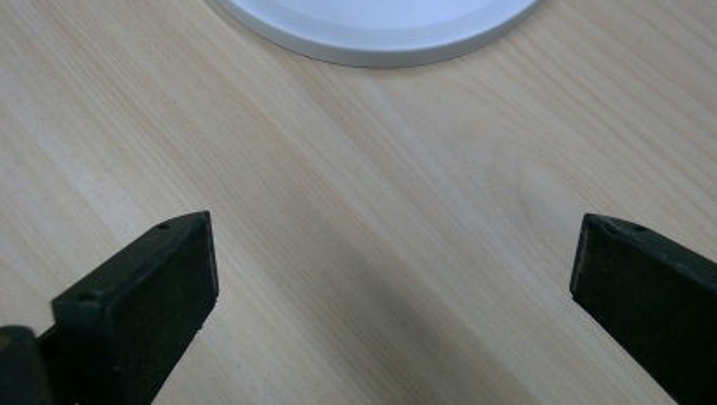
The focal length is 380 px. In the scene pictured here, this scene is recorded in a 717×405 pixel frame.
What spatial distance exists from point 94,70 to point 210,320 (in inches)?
4.92

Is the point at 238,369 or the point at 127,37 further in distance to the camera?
the point at 127,37

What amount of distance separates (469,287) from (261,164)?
10.1 cm

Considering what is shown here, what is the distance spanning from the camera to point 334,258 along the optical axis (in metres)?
0.155

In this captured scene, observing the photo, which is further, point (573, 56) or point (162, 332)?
point (573, 56)

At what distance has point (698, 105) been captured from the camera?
173 millimetres

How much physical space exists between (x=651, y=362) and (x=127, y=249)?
0.104m

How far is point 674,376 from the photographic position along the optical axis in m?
0.069

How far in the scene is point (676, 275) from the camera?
6.7 centimetres

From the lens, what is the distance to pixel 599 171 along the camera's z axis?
0.166 m

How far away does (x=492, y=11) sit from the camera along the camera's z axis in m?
0.169

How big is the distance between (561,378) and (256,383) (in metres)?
0.119

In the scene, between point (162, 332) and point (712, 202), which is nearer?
point (162, 332)

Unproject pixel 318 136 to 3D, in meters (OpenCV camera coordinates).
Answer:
(-0.017, -0.029, 0.166)

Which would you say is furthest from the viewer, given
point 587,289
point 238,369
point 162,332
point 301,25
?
point 301,25

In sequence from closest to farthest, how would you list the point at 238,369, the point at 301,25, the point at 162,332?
the point at 162,332 < the point at 238,369 < the point at 301,25

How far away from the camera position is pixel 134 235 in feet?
0.508

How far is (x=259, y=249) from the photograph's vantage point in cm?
15.5

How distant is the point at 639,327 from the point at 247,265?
0.128 meters

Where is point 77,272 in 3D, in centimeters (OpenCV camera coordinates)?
(-11.3, 2.8, 15.1)

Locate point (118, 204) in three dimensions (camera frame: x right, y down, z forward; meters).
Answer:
(-0.100, 0.001, 0.158)

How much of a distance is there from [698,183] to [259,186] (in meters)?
0.193

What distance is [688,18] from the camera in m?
0.183
